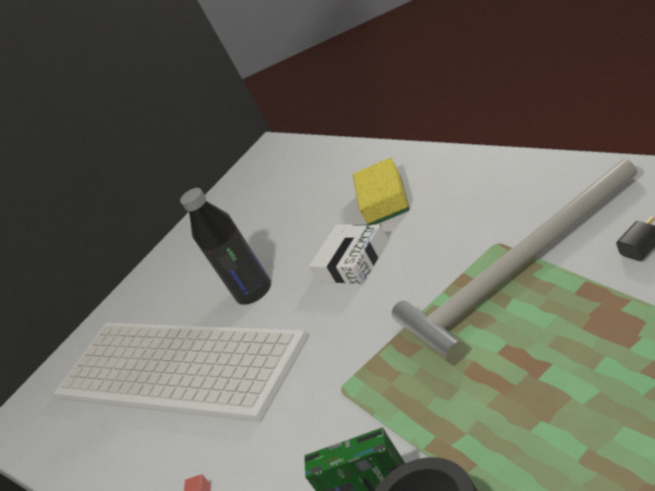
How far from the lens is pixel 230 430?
107.8 cm

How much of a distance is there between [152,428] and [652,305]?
1.968 ft

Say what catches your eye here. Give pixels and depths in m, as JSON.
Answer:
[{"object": "box", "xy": [349, 254], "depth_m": 1.182}, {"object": "hammer", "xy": [506, 268], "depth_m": 1.046}]

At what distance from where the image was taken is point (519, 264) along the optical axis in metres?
1.050

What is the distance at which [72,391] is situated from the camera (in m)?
1.248

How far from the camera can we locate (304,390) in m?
1.073

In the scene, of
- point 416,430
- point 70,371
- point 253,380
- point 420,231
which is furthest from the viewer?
point 70,371

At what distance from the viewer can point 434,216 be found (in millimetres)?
1216

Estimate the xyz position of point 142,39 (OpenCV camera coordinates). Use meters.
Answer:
(-0.280, -0.311, 1.409)

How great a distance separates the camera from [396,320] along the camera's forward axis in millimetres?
1068

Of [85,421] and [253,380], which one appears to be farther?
[85,421]

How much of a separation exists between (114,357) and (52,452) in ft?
0.488

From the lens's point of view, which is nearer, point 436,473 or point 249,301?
point 436,473

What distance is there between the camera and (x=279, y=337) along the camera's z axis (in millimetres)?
1141

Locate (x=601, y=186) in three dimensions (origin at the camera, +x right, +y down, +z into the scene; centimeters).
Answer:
(31.6, -6.9, 107.6)

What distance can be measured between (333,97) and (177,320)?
5.986 feet

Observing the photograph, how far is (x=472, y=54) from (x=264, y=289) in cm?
178.3

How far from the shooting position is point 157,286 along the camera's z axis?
138.3cm
